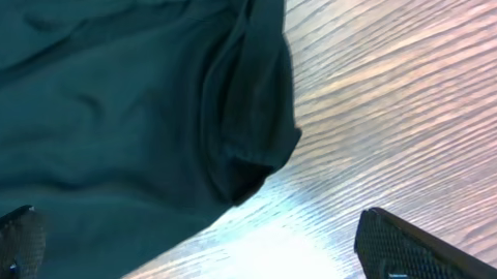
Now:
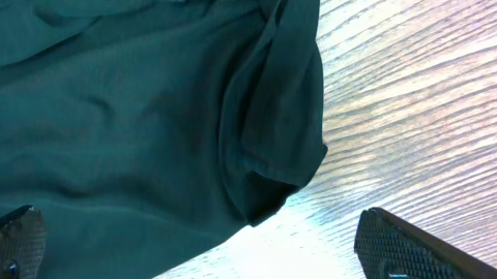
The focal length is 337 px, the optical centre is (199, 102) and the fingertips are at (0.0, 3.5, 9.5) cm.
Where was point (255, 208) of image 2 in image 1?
[238, 191]
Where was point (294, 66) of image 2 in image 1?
[265, 58]
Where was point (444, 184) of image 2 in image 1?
[409, 159]
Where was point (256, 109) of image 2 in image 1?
[233, 98]
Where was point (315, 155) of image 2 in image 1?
[289, 138]
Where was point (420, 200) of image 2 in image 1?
[389, 175]
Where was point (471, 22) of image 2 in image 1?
[423, 10]
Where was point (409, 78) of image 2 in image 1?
[371, 63]
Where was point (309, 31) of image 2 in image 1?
[275, 25]
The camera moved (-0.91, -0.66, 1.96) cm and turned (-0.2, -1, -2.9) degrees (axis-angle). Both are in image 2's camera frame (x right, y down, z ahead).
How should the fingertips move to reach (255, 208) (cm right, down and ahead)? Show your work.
In image 1: (238, 191)
Lens distortion: small
Corrected for the turn = (238, 191) rotated by (0.2, 1, 2.9) degrees = (239, 192)
Disparity in x = 239 - 255 = -16 px
Pixels from centre = 239 - 199 = 40 px
Depth = (focal length * move right - pixels from centre * move ahead) / disparity = (337 * (-0.91) - 40 * 1.96) / (-16) = (-306.67 - 78.4) / (-16) = -385.07 / (-16) = 24.1 cm
Right of the camera = (x - centre x) * depth / focal length = (255 - 199) * 24.1 / 337 = 4.0 cm
Down from the camera = (y - centre y) * depth / focal length = (208 - 102) * 24.1 / 337 = 7.6 cm
Offset = (right, down, depth) - fingertips = (4.0, 7.6, 24.1) - (0.0, 3.5, 9.5) = (4.0, 4.1, 14.6) cm
Would closing now pinch that exact spot? no
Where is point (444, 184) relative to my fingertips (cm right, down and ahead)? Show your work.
In image 1: (409, 159)
Lens distortion: small
Corrected for the turn = (409, 159) rotated by (0.2, 1, 2.9) degrees = (414, 169)
Disparity in x = 414 - 444 = -30 px
Pixels from centre = 414 - 199 = 215 px
Depth = (focal length * move right - pixels from centre * move ahead) / disparity = (337 * (-0.91) - 215 * 1.96) / (-30) = (-306.67 - 421.4) / (-30) = -728.07 / (-30) = 24.3 cm
Right of the camera: about 17.9 cm
Down from the camera: about 6.0 cm
Offset = (right, down, depth) - fingertips = (17.9, 6.0, 24.3) - (0.0, 3.5, 9.5) = (17.9, 2.5, 14.8) cm
Would closing now pinch that exact spot? no
